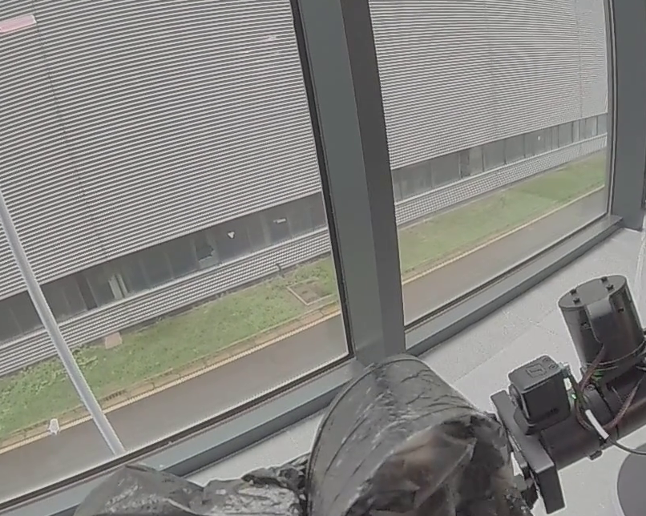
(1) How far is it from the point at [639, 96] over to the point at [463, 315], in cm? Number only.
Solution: 116.6
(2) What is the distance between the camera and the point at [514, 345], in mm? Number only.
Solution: 1140
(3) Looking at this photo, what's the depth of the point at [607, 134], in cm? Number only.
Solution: 149.0
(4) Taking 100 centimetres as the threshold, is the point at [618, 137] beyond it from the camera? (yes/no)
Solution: Yes
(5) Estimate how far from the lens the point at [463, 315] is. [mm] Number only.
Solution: 1229
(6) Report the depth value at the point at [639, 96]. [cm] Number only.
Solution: 136.1
